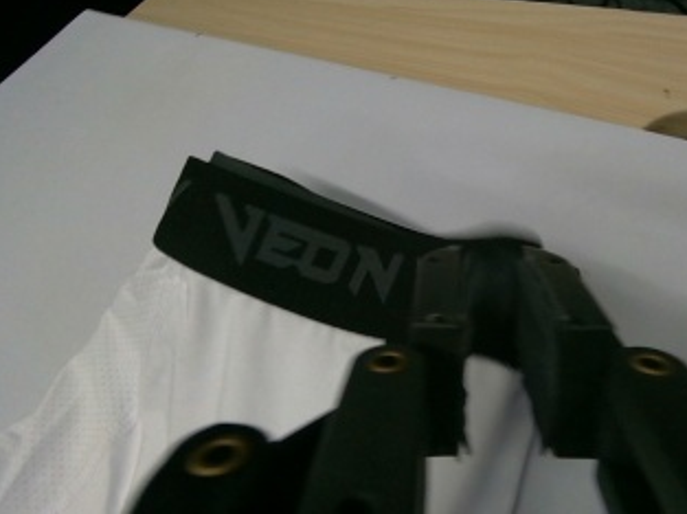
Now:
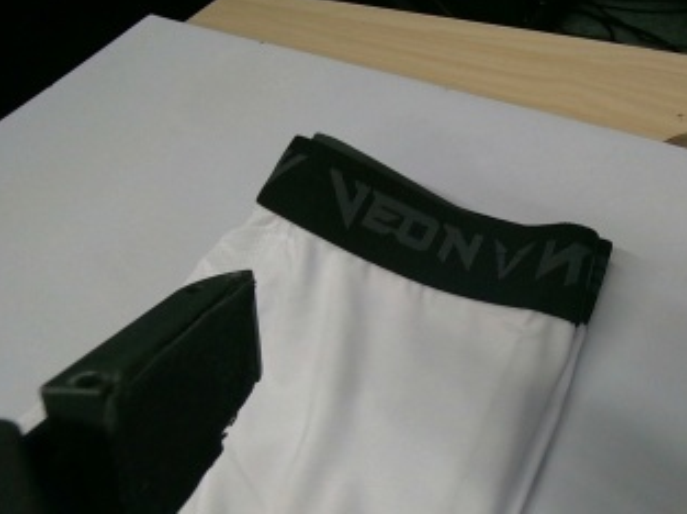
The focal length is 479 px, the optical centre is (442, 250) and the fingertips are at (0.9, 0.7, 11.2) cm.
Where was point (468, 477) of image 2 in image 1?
out of view
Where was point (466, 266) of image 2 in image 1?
[381, 297]
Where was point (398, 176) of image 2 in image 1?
[305, 193]
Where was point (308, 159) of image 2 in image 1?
[192, 185]
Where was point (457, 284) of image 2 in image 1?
[370, 321]
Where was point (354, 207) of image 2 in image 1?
[247, 238]
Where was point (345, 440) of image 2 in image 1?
out of view
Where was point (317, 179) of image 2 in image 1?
[202, 208]
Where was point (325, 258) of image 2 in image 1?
[221, 302]
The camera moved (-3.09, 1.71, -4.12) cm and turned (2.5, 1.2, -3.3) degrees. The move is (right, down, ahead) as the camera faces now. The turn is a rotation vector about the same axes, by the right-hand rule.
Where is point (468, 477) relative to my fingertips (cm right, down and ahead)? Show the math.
In image 1: out of view, so can't triangulate
Depth ≈ 16.0 cm
Right of the camera = (x − centre x) × depth ÷ focal length = (468 − 442) × 16.0 ÷ 479 = 0.9 cm
Down from the camera = (y − centre y) × depth ÷ focal length = (477 − 250) × 16.0 ÷ 479 = 7.6 cm
Offset = (right, down, depth) − fingertips = (0.9, 7.6, 16.0) − (0.9, 0.7, 11.2) = (0.0, 6.9, 4.8) cm
Between the fingers? no
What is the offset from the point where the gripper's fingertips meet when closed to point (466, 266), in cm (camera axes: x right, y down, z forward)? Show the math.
In image 1: (381, 297)
Lens distortion: small
Corrected for the turn = (381, 297) rotated by (-2.5, -1.2, 3.3) degrees = (367, 314)
Disparity in x = 367 − 466 = -99 px
Pixels from centre = 367 − 442 = -75 px
Depth = (focal length × move right − pixels from centre × move ahead) ÷ disparity = (479 × (-3.09) − (-75) × (-4.12)) ÷ (-99) = (-1480.11 − 309) ÷ (-99) = -1789.11 ÷ (-99) = 18.1 cm
Right of the camera = (x − centre x) × depth ÷ focal length = (466 − 442) × 18.1 ÷ 479 = 0.9 cm
Down from the camera = (y − centre y) × depth ÷ focal length = (266 − 250) × 18.1 ÷ 479 = 0.6 cm
Offset = (right, down, depth) − fingertips = (0.9, 0.6, 18.1) − (0.9, 0.7, 11.2) = (0.0, -0.1, 6.9) cm
Between the fingers? no
